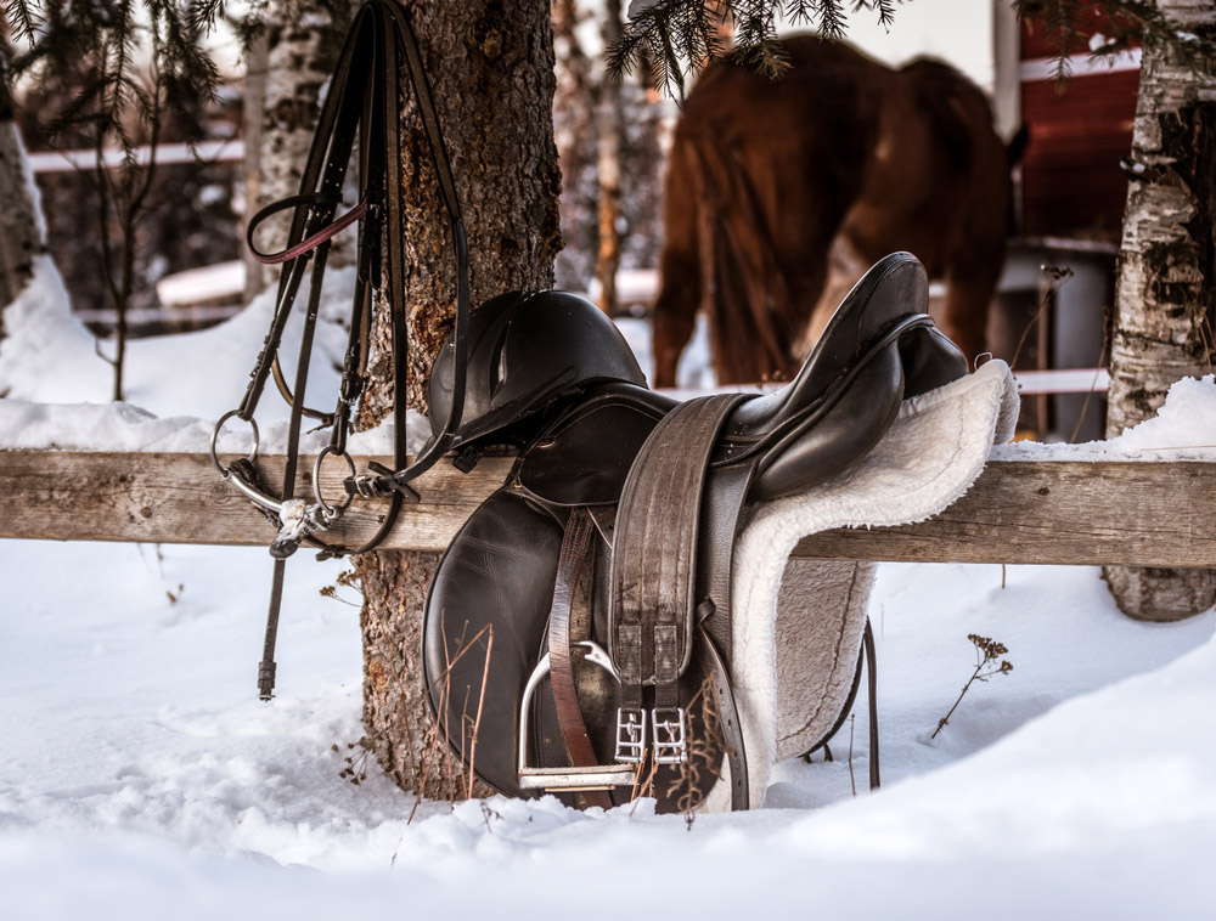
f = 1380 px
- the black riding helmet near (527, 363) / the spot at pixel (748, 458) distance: 0.9 feet.
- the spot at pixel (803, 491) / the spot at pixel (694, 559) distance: 0.5 feet.
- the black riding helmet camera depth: 5.1 feet.
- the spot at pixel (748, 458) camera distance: 4.7 feet.
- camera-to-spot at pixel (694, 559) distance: 4.5 feet.
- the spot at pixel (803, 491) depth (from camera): 4.7 feet.
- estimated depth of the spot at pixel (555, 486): 4.9 feet.
